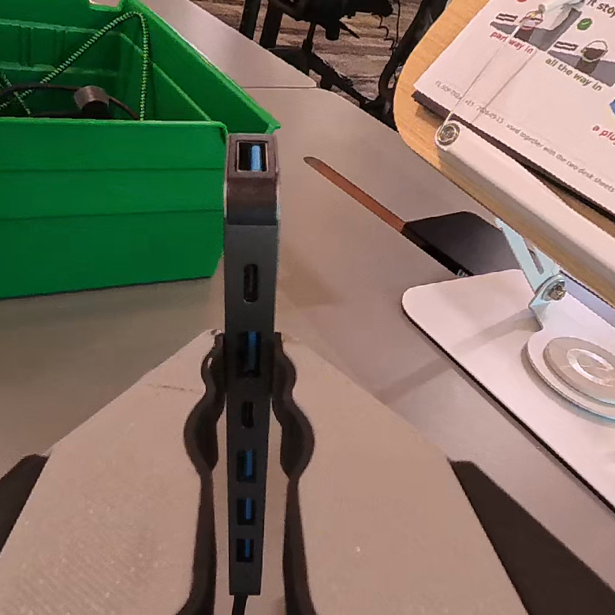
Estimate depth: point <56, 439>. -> approximately 26.4 centimetres
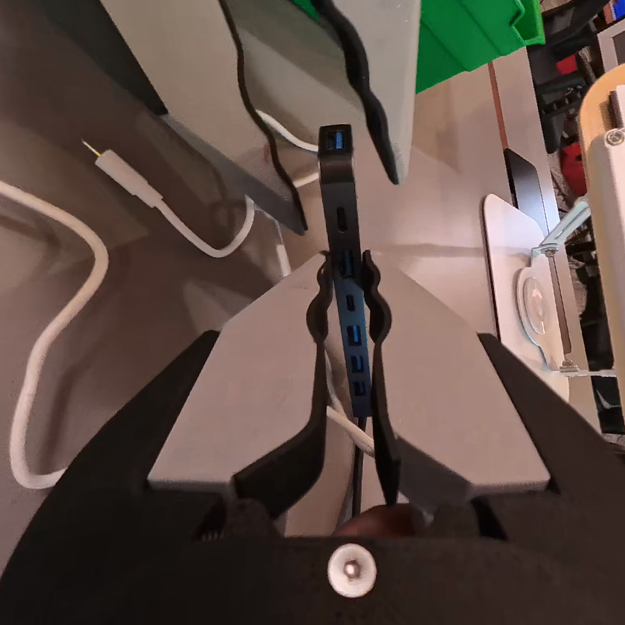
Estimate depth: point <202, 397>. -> approximately 8.1 centimetres
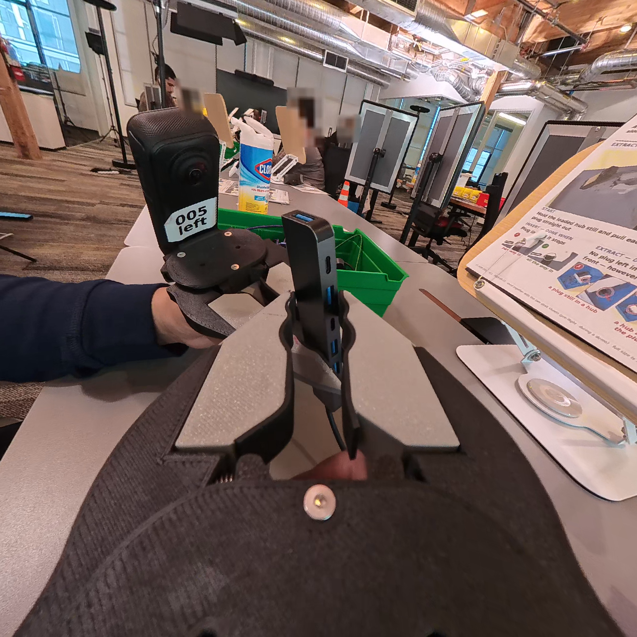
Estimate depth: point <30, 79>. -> approximately 435.1 centimetres
